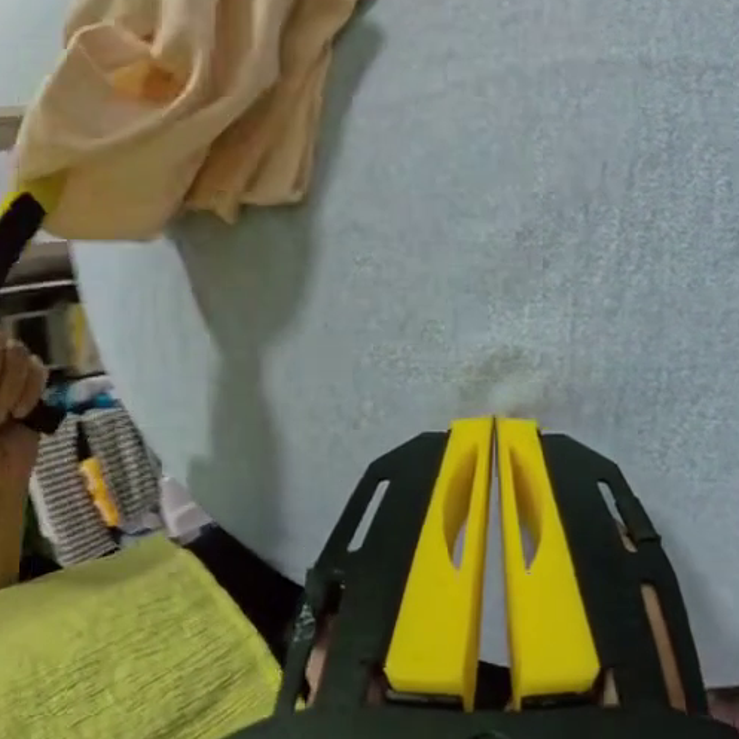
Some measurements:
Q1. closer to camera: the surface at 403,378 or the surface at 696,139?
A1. the surface at 696,139

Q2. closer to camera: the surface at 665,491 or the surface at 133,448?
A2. the surface at 665,491

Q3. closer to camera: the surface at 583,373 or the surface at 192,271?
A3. the surface at 583,373

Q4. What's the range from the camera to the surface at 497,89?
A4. roughly 0.200m

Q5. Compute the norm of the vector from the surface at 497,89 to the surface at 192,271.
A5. roughly 0.307m

